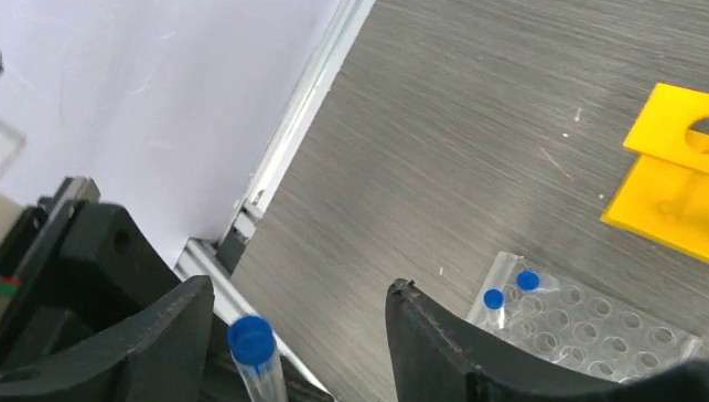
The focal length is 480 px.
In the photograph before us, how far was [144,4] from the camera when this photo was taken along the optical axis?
0.439m

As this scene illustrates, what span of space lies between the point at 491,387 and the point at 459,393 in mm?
13

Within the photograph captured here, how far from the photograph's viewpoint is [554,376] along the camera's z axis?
0.074m

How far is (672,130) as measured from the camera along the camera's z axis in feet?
0.926

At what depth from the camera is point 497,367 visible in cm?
7.9

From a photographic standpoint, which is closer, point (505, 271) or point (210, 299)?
point (210, 299)

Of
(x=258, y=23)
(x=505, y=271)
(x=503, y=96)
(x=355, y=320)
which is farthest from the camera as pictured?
(x=258, y=23)

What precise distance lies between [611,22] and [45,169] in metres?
0.517

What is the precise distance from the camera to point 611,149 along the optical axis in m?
0.379

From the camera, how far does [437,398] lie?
9.1cm

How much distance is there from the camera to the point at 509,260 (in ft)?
1.304

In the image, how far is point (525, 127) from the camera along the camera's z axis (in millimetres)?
416

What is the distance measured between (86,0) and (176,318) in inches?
16.14

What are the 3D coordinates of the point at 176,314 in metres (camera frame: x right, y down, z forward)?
(-0.040, 0.026, 0.104)

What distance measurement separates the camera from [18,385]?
57 mm

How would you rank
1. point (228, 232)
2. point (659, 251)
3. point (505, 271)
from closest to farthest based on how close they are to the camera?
point (659, 251), point (505, 271), point (228, 232)

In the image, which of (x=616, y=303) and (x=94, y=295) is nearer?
(x=94, y=295)

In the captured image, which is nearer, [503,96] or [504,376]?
[504,376]

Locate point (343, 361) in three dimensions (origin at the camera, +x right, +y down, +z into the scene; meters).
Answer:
(-0.012, 0.163, 0.476)

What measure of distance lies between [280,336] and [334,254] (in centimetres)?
11.7

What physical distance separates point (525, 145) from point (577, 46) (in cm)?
8.4

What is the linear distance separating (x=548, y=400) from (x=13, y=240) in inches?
5.31

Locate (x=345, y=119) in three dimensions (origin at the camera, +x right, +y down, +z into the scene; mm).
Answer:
(-11, -86, 520)
